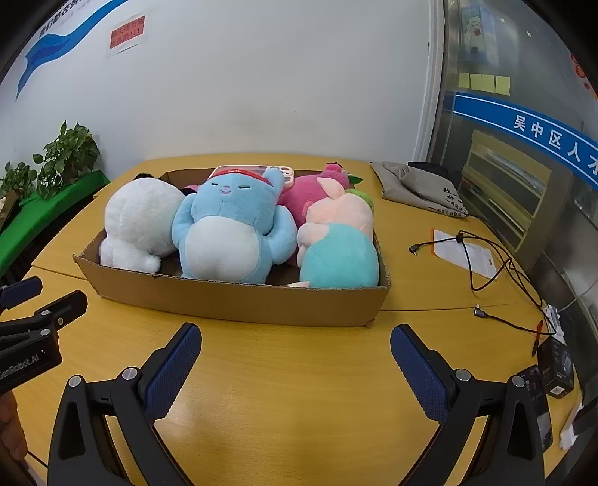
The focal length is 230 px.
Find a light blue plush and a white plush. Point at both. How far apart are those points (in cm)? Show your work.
Light blue plush: at (343, 260), depth ~ 23.9 cm
White plush: at (140, 213), depth ~ 25.2 cm
Difference across the image ~ 26.6 cm
Depth difference = 25.2 - 23.9 = 1.3 cm
Straight-line distance = sqrt(difference across the image**2 + depth difference**2) = sqrt(26.6**2 + 1.3**2) = 26.6 cm
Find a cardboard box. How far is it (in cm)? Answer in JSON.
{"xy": [273, 303], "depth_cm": 24.7}
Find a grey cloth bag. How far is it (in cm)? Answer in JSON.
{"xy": [406, 184], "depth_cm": 61.3}
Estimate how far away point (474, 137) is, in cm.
58.6
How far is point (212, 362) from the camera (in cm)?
23.6
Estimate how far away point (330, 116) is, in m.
0.790
